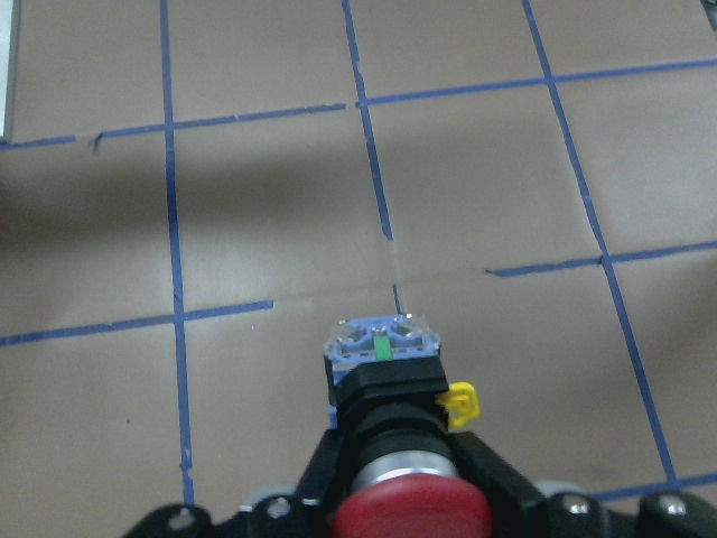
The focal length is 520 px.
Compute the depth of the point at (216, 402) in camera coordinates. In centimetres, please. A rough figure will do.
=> 54 cm.
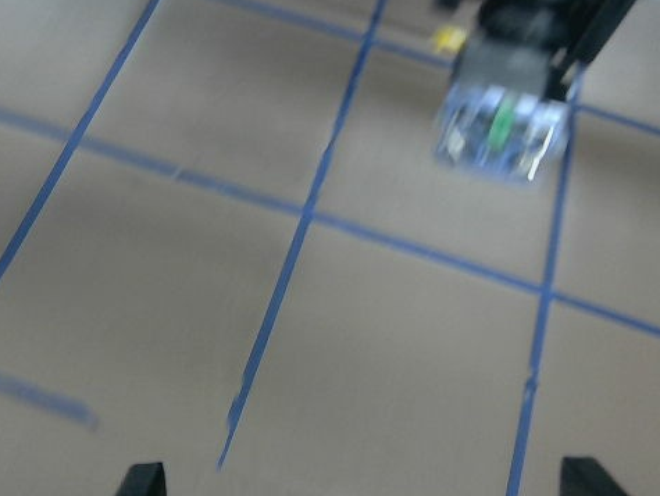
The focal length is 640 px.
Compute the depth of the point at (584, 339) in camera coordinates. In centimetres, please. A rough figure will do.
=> 61 cm.
